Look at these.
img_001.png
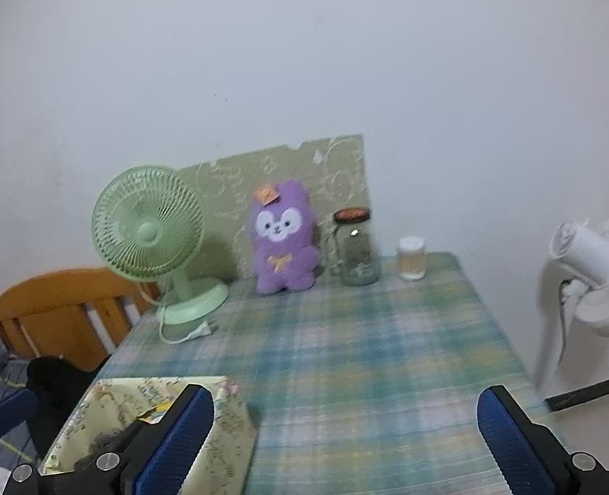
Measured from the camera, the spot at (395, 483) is 26.9 cm away.
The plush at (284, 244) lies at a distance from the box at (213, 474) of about 47.3 cm.
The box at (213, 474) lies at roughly 24.6 cm from the camera.
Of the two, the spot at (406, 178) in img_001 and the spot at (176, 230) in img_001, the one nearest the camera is the spot at (176, 230) in img_001.
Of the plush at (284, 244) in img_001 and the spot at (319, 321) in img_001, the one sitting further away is the plush at (284, 244) in img_001.
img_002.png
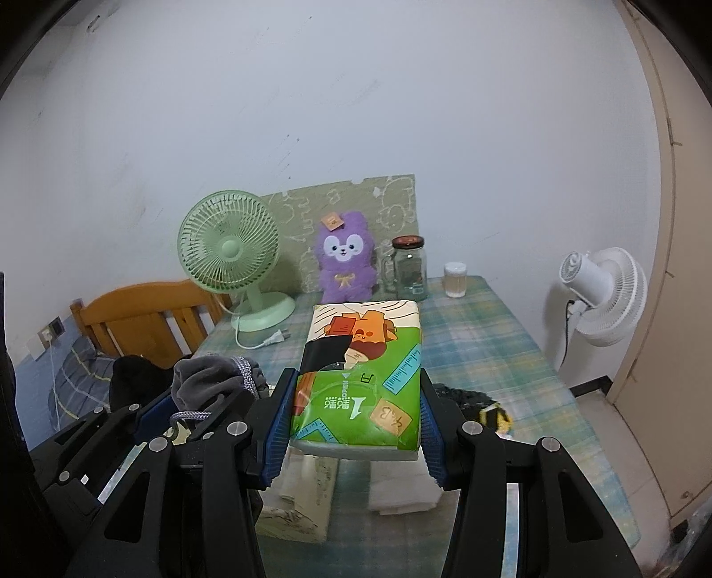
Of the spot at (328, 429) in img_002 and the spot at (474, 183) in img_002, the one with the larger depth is the spot at (474, 183) in img_002.
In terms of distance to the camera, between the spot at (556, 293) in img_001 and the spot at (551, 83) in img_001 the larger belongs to the spot at (556, 293) in img_001.
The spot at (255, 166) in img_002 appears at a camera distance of 59.3 cm.
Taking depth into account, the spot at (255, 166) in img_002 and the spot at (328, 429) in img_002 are 68.2 cm apart.
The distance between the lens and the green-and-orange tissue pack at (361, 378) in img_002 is 10.3 cm.
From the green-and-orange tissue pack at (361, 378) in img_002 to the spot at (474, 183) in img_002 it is 67.1 cm.
